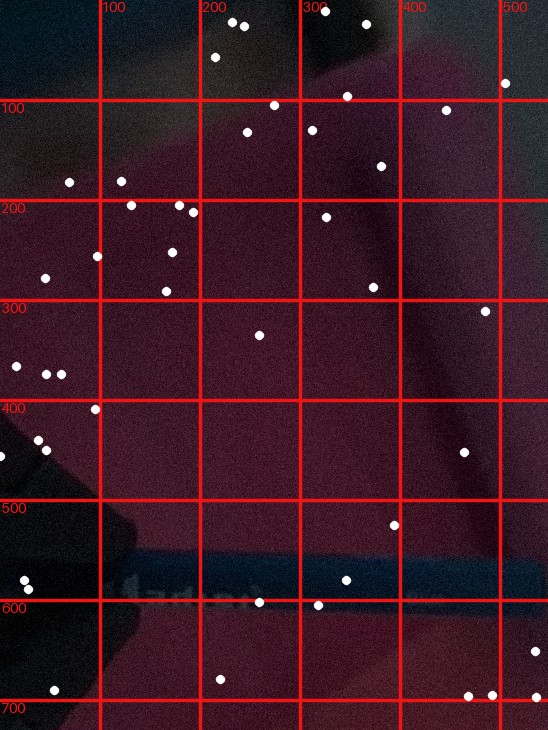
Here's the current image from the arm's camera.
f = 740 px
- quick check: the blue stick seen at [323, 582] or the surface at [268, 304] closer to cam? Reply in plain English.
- The closer one is the blue stick seen at [323, 582].
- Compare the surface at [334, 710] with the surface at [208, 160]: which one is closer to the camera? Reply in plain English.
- The surface at [208, 160], it seems.
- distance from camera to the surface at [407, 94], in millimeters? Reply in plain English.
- The depth is 208mm.
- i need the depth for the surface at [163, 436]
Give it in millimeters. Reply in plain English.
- The surface at [163, 436] sits about 226mm away.
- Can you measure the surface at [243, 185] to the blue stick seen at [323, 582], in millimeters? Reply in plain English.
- It comes to 170mm.
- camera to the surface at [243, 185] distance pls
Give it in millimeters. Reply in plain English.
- It's 240mm away.
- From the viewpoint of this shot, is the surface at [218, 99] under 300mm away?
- yes
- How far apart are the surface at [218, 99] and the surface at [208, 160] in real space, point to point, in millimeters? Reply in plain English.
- Around 53mm.
